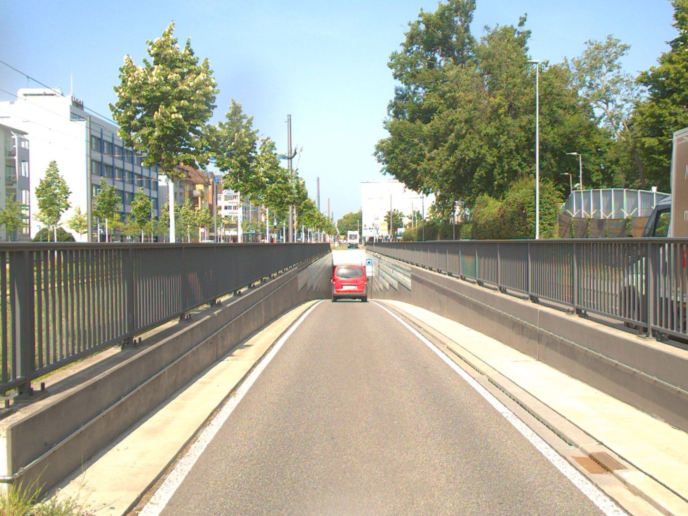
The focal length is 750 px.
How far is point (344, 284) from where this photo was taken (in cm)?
3815

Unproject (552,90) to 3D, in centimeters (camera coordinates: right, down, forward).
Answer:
(1562, -1194, 5522)

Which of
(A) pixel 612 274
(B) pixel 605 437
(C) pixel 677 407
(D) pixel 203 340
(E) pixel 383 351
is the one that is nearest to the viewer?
(B) pixel 605 437

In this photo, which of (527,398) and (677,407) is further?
(527,398)

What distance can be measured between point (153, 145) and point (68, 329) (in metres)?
10.2

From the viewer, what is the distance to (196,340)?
9.61 meters

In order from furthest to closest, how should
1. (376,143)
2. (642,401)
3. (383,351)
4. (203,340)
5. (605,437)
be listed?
(376,143)
(383,351)
(203,340)
(642,401)
(605,437)

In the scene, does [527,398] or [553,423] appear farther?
[527,398]

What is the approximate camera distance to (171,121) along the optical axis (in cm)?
1525

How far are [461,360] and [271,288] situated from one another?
9.23 meters

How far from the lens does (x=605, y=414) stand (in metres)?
7.07

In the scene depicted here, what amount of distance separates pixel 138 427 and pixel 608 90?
52.3 m

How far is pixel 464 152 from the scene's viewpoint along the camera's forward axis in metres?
56.9

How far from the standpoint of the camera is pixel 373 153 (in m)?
73.0

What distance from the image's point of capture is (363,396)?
27.6 ft

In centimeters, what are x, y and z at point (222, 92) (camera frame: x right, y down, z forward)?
(-273, -354, 1673)

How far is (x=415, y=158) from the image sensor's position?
238 feet

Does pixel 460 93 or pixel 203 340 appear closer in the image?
pixel 203 340

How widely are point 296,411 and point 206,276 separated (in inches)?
181

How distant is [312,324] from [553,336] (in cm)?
909

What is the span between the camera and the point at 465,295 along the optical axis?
17919 mm

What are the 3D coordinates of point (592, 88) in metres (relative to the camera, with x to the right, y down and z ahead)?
(19.05, -12.35, 56.47)

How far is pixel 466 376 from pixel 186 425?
4224mm
